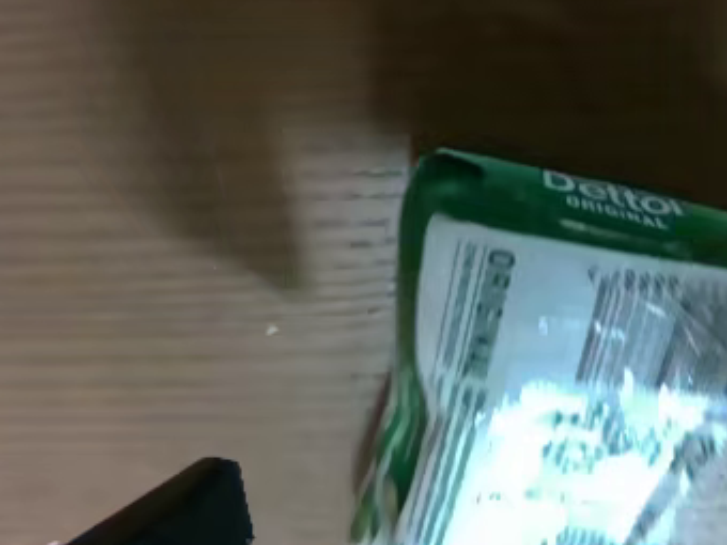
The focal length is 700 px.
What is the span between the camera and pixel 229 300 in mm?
127

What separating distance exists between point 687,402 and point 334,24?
0.072 meters

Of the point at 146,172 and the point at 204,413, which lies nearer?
the point at 146,172

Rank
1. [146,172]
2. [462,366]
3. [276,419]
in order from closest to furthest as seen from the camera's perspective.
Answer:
1. [462,366]
2. [146,172]
3. [276,419]

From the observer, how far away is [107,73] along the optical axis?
11.0cm

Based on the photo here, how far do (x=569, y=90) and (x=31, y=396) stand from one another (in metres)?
0.114

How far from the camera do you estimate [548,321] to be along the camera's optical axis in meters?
0.083

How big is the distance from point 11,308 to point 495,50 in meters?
0.096

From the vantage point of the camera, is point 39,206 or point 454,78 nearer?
point 454,78

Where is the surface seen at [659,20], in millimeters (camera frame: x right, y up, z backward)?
(42, 36, -91)

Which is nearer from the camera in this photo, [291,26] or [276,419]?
[291,26]

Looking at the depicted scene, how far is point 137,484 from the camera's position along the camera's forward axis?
0.502 feet

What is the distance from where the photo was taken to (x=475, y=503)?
9.7 cm

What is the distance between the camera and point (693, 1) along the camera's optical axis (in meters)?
0.089

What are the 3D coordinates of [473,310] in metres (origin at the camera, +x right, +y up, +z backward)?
(0.014, -0.005, -0.085)

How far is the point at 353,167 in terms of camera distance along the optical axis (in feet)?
0.363

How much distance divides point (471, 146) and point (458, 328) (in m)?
0.033

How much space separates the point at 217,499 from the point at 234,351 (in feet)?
0.138

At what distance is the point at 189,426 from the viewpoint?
14.3 centimetres

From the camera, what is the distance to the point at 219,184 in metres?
0.116

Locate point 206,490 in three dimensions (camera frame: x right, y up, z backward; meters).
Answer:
(-0.018, -0.026, -0.090)

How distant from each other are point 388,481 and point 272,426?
1.39 inches

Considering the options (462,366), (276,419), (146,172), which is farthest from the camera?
(276,419)
